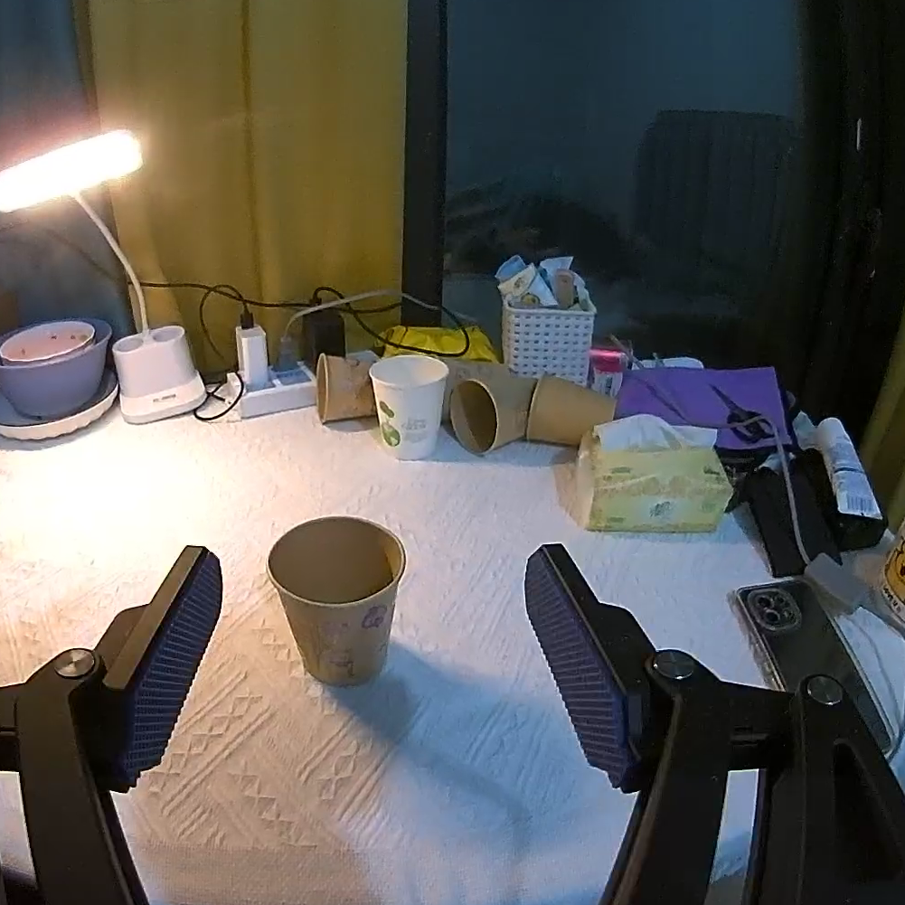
Operator: Would it be false to say the tan paper cup located at (x=337, y=570) is to the left of the desk lamp from the camera's view?
Robot: Yes
Operator: In standard image pixel coordinates, would the check x(the white cup located at (x=408, y=382)) < x(the desk lamp) pass?
Robot: No
Operator: If the phone were exchanged with the white cup located at (x=408, y=382), would the phone have to travel leftward in the camera's view?
Robot: Yes
Operator: If this photo were rotated 180 degrees, which would then sit nearer the bottom edge, the white cup located at (x=408, y=382) or the tan paper cup located at (x=337, y=570)?
Robot: The white cup
Operator: Towing the desk lamp and the phone away from the lens together, is the phone the trailing one?
Robot: Yes
Operator: To slide the tan paper cup located at (x=337, y=570) away from the phone, which way do I push it, left or right, from the camera's view?
Robot: Left
